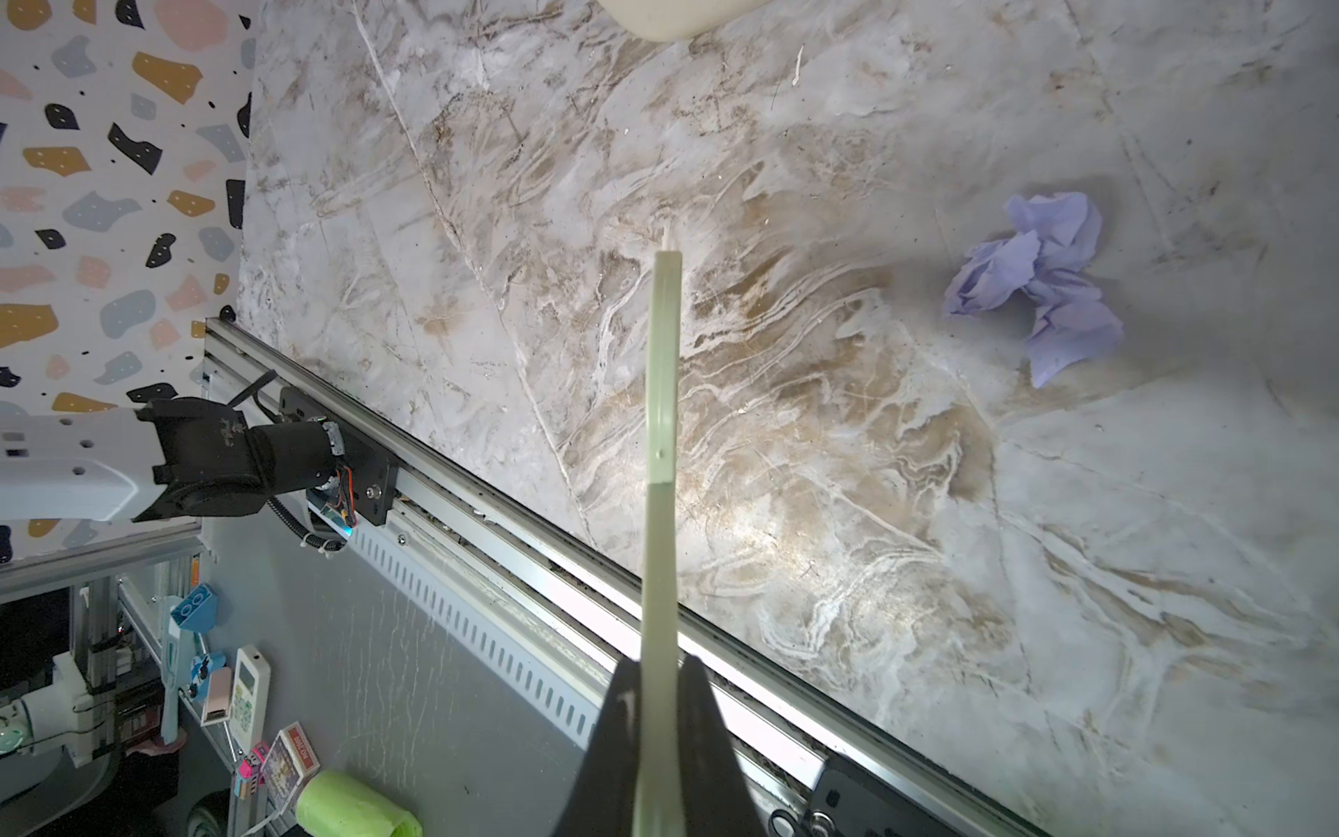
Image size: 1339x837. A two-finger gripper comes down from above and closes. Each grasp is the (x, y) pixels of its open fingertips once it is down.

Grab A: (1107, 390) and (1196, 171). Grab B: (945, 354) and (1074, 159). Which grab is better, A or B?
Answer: B

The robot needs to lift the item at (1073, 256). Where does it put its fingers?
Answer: [[974, 347], [1117, 193]]

